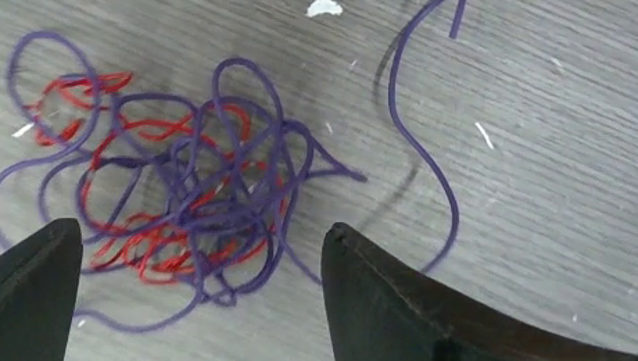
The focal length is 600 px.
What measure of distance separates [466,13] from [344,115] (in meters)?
0.048

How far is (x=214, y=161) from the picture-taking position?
195 millimetres

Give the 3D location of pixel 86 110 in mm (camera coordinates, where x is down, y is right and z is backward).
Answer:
(-23, -77, -188)

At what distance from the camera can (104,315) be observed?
0.206 metres

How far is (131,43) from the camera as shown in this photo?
18.5 centimetres

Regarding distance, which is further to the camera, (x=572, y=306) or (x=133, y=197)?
(x=572, y=306)

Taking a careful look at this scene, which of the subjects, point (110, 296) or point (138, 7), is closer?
point (138, 7)

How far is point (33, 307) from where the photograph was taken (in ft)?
0.342

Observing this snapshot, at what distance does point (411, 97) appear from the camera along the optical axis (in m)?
0.198

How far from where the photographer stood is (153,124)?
0.626 ft

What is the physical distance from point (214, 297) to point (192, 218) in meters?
0.030

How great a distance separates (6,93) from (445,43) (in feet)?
0.470

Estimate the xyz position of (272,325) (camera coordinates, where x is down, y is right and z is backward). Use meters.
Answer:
(0.051, -0.017, -0.212)

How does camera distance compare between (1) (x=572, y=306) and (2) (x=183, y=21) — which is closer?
(2) (x=183, y=21)

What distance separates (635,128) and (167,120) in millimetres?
148

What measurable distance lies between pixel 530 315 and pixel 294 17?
0.418 feet

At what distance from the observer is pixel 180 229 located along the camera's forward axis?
0.198 m

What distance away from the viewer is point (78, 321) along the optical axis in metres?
0.205

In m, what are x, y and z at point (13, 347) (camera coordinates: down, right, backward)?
(0.028, -0.051, -0.093)

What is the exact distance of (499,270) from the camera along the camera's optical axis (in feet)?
0.702
